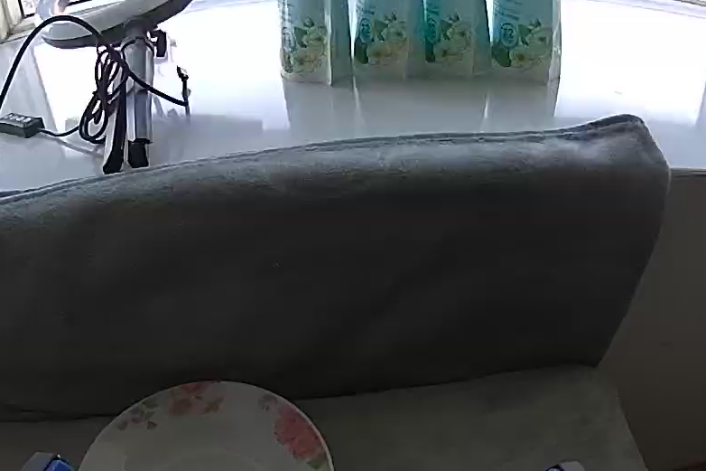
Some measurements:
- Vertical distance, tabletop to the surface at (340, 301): 10 centimeters.
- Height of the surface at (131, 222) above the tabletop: 17 centimeters.
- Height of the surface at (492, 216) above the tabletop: 16 centimeters.
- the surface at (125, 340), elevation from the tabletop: 8 centimeters.
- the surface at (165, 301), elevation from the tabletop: 11 centimeters.
